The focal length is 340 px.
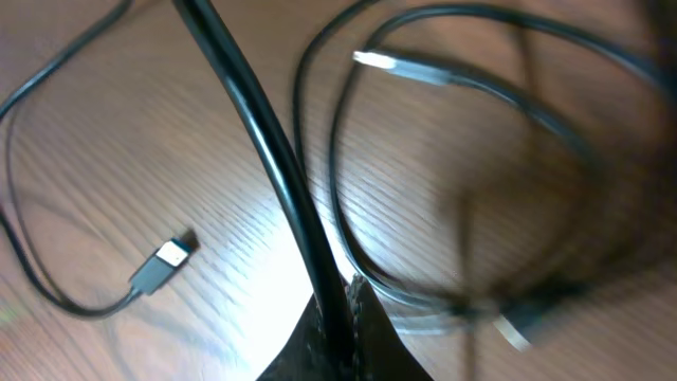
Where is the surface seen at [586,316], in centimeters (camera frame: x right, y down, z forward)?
(9.7, 5.0, 13.2)

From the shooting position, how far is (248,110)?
66mm

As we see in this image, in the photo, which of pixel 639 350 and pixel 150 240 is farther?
pixel 150 240

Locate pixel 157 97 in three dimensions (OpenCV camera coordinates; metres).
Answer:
(-0.096, -0.049, 0.184)

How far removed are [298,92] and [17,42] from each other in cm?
19.5

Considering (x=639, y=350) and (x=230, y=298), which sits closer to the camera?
(x=639, y=350)

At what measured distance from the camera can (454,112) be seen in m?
0.140

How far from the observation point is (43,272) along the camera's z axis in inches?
8.79

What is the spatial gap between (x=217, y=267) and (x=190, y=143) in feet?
0.219

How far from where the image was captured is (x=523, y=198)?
0.135 meters

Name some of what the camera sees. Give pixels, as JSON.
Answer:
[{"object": "black cord", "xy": [264, 138]}]

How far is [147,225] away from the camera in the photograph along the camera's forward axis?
0.635ft

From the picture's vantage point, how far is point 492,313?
0.465 ft

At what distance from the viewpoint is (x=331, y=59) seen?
154mm

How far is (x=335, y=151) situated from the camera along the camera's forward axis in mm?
156

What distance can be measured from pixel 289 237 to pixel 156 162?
0.088 metres

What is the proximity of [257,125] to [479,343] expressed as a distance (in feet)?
0.438
